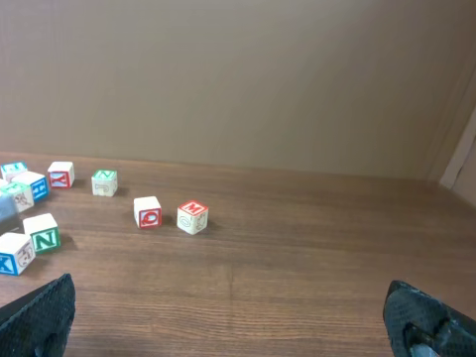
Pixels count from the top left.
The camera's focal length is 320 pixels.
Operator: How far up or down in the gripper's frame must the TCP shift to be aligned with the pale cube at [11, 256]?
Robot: 0.132 m down
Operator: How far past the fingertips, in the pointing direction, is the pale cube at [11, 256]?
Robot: About 0.183 m
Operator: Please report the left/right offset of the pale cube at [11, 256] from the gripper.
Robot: 0.219 m to the left
